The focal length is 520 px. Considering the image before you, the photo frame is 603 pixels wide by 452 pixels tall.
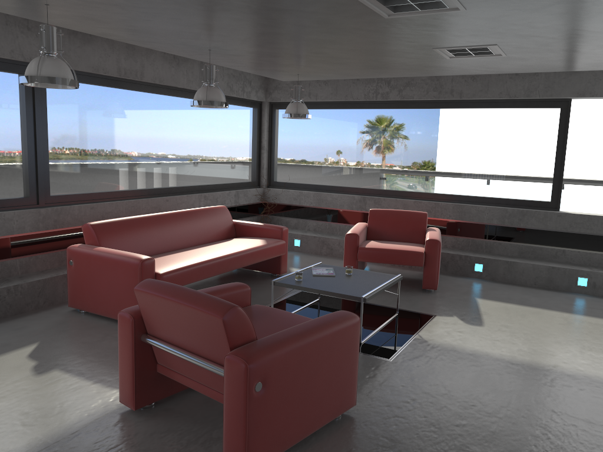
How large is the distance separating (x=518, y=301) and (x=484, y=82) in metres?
3.07

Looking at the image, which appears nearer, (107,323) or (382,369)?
(382,369)

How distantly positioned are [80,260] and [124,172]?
1901 mm

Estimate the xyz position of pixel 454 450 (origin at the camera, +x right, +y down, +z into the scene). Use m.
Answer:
(0.89, 1.30, 3.03)

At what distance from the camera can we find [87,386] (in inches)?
144

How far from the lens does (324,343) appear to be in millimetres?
3028

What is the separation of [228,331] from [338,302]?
3.29 meters

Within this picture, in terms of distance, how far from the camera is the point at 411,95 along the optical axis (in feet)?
25.4

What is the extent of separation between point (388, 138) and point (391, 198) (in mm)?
944

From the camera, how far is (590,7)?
329 cm

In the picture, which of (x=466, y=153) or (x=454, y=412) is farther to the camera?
(x=466, y=153)

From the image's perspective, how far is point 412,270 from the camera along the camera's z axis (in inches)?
297

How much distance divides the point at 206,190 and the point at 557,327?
5.10m

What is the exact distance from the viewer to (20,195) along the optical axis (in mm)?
5467

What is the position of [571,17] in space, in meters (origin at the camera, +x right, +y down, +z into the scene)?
(1.83, -1.42, 3.54)

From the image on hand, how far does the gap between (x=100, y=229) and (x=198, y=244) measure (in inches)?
54.7

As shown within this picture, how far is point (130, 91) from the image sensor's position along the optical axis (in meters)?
6.59

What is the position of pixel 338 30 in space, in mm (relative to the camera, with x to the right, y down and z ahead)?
(296, -1568, 4195)

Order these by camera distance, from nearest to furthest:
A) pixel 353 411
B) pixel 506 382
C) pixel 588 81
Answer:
pixel 353 411
pixel 506 382
pixel 588 81

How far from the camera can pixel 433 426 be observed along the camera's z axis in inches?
129

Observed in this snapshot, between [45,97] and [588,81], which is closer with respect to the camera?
[45,97]

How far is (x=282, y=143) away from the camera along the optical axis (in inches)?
360

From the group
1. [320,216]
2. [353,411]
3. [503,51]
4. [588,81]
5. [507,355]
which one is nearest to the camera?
[353,411]
